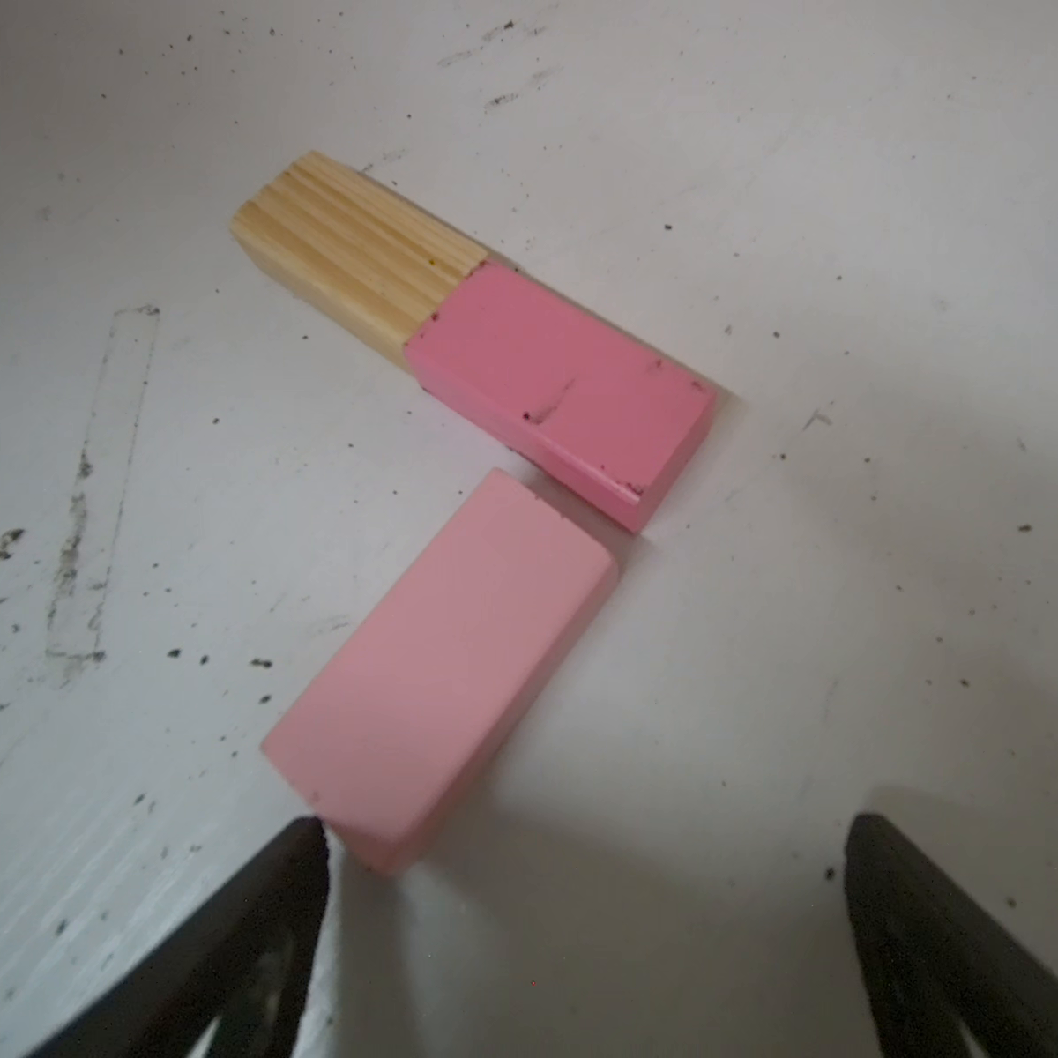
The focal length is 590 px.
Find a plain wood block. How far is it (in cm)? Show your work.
Location: (359, 248)
Endpoints: (314, 306), (393, 193)
Size in the image = √((393 − 314)² + (306 − 193)²) = 138 px
True size ≈ 3.3 cm
Distance from the camera = focal length × true size / size in the image = 590 × 3.3 / 138 = 14.1 cm
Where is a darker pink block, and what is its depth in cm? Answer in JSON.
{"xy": [561, 402], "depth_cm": 12.2}
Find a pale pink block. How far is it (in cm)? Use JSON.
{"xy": [443, 659], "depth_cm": 10.5}
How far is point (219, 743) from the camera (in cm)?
11.1
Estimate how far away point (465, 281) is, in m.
0.134
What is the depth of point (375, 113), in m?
0.177
